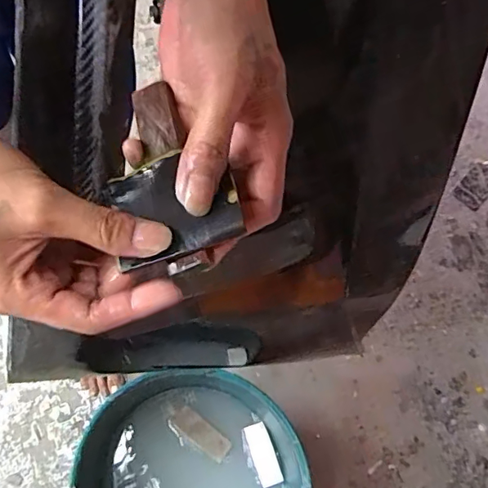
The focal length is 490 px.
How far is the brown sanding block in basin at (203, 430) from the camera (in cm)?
76.1
